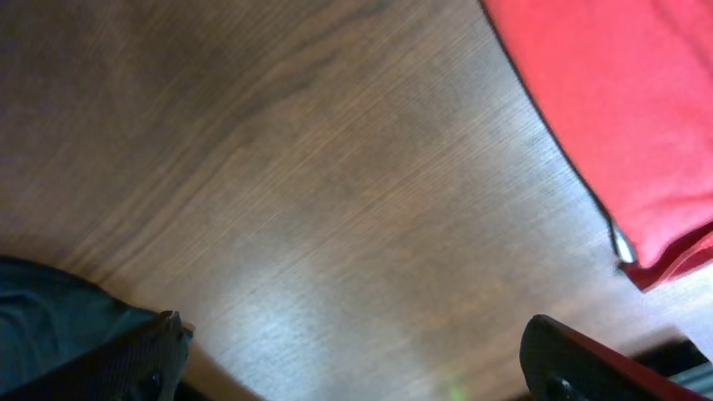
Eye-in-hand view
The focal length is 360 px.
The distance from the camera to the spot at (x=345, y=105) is 18.4 cm.
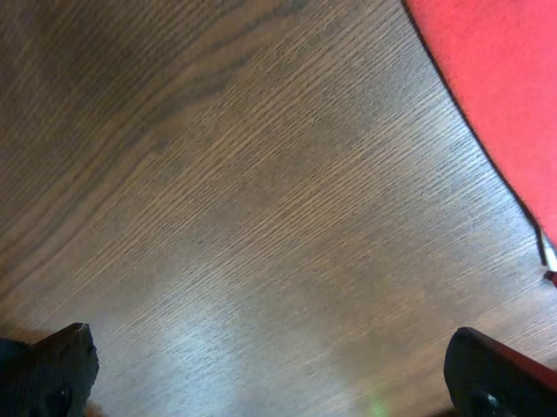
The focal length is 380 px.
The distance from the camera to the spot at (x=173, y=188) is 20.7 cm.
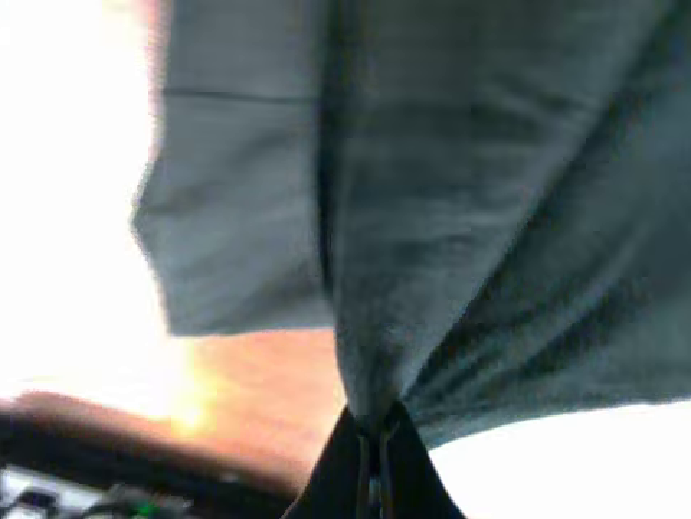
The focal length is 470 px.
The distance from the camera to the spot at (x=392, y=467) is 6.6 cm.
